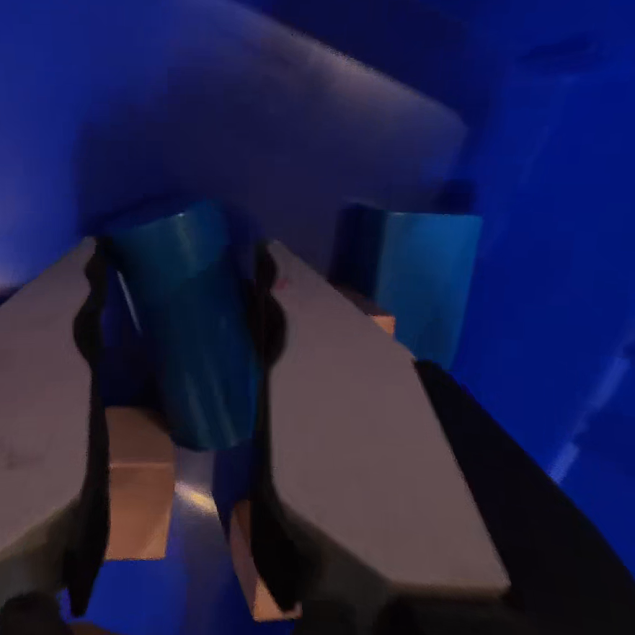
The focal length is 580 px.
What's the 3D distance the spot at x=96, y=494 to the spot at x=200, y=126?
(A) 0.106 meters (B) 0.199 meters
A
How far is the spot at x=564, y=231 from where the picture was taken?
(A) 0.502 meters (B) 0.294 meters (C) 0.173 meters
C
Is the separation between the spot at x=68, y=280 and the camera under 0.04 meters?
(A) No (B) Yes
A
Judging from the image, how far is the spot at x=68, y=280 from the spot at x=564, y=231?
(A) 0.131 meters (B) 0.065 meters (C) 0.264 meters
A
